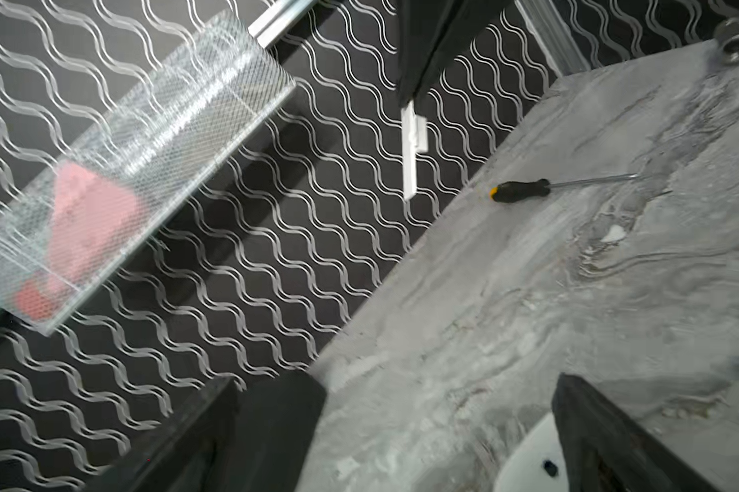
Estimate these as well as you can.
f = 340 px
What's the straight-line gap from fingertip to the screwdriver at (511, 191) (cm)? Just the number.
40.6
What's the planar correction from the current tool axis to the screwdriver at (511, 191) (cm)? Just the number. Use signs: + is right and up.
(15.6, -10.2)
